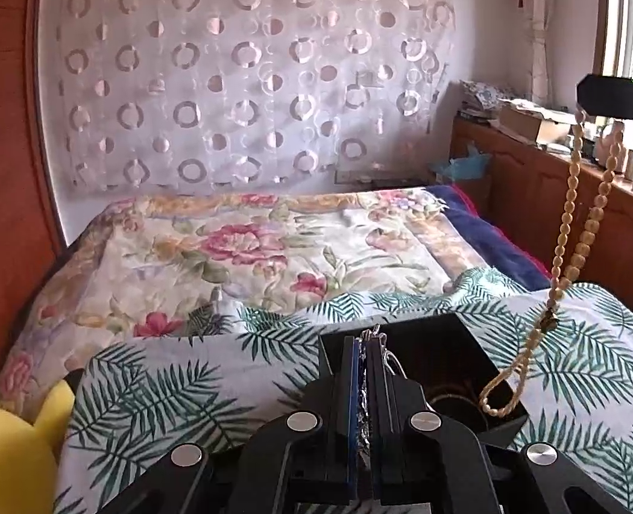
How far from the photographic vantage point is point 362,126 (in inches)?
80.03

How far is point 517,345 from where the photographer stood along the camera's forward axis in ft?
1.156

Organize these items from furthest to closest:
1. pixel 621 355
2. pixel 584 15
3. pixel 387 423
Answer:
pixel 584 15, pixel 621 355, pixel 387 423

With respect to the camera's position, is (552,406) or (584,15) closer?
(552,406)

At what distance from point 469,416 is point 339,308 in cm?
53.2

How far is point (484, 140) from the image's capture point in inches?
72.93

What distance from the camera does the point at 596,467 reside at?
0.690 feet

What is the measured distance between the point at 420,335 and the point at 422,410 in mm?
244

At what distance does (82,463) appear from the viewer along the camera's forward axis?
229mm

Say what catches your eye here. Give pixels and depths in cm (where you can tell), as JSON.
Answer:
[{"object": "black open box", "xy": [447, 346], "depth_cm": 31.6}, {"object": "silver chain", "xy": [363, 388]}, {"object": "floral quilt", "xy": [273, 256], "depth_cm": 106.0}, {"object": "cream bead necklace", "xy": [591, 226]}]

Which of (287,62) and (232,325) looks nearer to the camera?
(232,325)

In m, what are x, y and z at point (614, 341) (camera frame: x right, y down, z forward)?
(0.362, 0.107, 0.339)

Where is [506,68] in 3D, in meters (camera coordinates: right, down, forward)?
(1.207, -1.249, 1.966)

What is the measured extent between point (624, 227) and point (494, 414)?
1346 millimetres

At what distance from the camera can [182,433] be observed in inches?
10.68

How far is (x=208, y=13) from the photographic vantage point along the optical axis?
61.43 inches

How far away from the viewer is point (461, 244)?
3.738 feet

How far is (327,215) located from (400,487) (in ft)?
4.157
